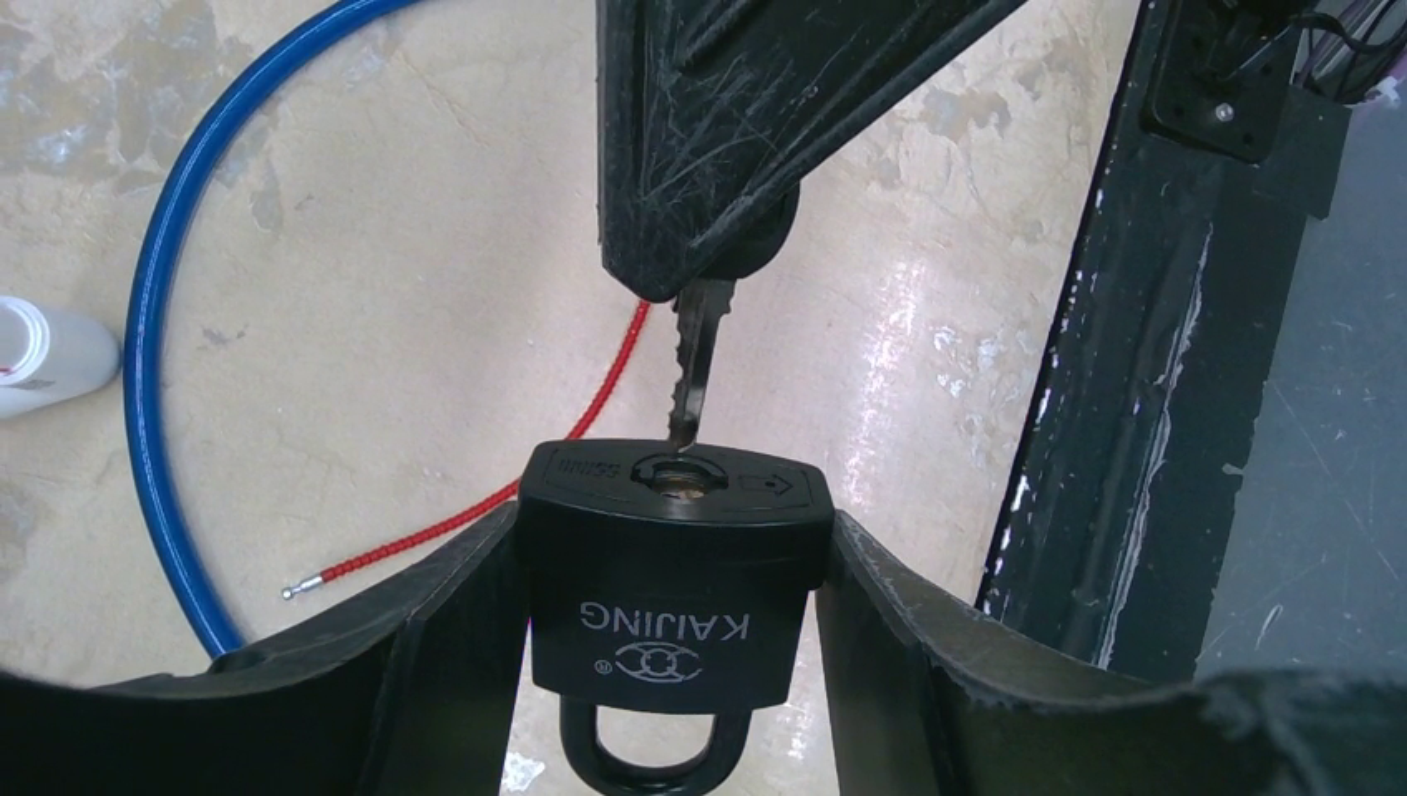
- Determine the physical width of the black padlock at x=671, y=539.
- 2.0 in
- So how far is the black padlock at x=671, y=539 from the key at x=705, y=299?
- 1.6 in
